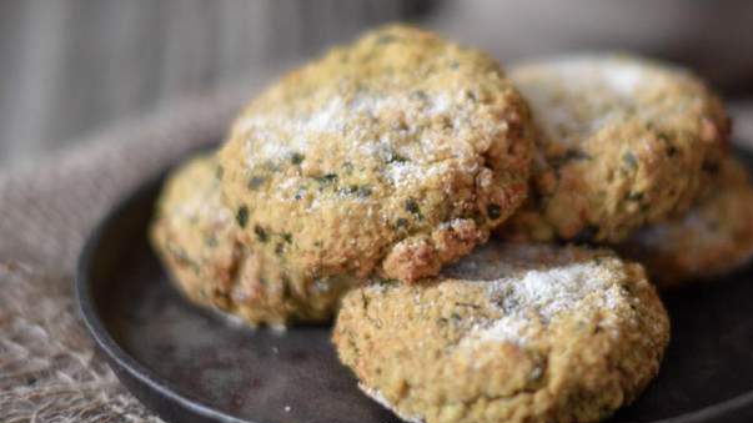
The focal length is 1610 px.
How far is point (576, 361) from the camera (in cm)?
29.7
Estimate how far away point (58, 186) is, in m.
0.42
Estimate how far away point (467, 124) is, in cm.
32.3
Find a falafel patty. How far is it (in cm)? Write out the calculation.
Position in the image: (380, 157)
Edges: (225, 195), (527, 120)
Span in pixels = sqrt((527 - 225)^2 + (195 - 120)^2) = 311 px
Physical span ≈ 6.2 cm
Distance = focal length * physical span / span in pixels = 1610 * 6.2 / 311 = 32.1 cm
